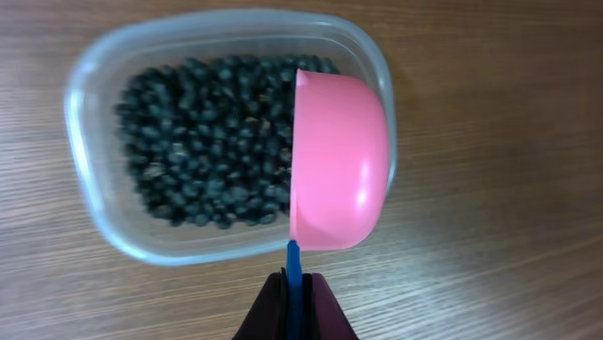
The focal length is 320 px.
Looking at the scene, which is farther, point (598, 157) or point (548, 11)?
point (598, 157)

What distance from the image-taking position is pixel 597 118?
1.101ft

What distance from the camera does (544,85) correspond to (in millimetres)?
310

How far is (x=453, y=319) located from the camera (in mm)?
313

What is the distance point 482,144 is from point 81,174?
0.308m

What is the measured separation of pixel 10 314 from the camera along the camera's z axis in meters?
0.204

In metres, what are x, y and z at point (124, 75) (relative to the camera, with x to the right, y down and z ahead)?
(-0.089, -0.047, 0.160)

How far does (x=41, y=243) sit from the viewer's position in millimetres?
204

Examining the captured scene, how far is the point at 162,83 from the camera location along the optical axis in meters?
0.171

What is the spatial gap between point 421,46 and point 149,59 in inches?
8.25

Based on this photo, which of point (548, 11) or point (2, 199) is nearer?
point (2, 199)

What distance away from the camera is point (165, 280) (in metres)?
0.230

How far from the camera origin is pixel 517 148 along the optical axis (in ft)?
1.017

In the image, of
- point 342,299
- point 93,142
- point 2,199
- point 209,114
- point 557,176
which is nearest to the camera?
point 93,142

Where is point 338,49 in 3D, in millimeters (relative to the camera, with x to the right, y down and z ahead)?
(21, -68, 182)

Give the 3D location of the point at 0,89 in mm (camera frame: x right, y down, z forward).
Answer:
(-180, -48, 189)

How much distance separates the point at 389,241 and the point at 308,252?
0.074m

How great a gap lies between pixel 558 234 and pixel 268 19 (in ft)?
1.211

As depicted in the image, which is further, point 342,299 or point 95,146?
point 342,299

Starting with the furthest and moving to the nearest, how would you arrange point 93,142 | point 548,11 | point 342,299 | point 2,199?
point 548,11, point 342,299, point 2,199, point 93,142

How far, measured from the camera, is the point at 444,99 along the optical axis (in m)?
0.279

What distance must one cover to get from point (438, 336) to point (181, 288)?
0.801 ft

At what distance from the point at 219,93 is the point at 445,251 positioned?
24.7 centimetres
